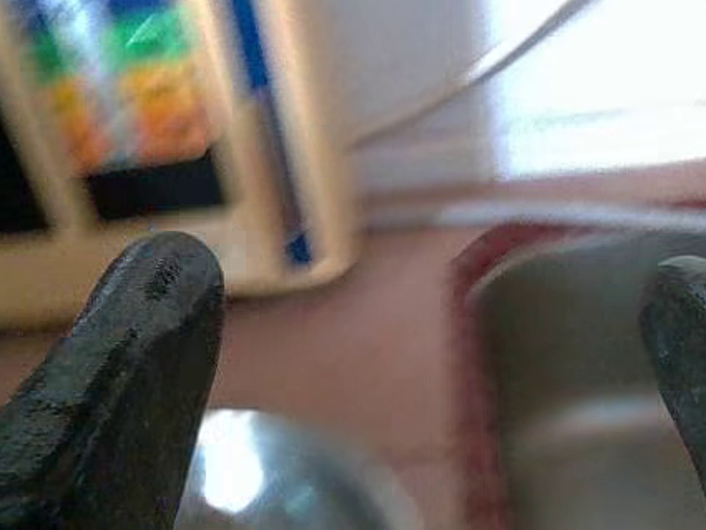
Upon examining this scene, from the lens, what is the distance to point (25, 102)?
29.9 centimetres

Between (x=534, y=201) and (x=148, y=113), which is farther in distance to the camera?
(x=534, y=201)

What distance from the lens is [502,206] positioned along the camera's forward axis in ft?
1.398

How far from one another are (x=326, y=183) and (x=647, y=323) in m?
0.243

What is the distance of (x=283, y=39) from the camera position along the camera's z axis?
28.9 centimetres

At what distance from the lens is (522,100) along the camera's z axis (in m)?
0.452

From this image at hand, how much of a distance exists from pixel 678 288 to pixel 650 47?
401mm

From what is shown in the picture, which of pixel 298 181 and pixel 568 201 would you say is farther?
pixel 568 201

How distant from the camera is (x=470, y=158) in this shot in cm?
47.2

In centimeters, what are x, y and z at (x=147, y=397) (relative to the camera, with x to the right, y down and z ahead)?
(-2.2, 1.4, 7.3)

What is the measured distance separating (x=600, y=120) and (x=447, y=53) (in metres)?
0.118

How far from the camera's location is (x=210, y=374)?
95mm

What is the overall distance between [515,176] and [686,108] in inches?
4.96

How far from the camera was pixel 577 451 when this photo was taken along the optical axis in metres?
0.440

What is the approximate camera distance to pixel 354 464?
20.3 centimetres

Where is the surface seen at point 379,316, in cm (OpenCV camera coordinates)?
(1.4, 2.7, 35.0)

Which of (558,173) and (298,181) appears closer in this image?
(298,181)
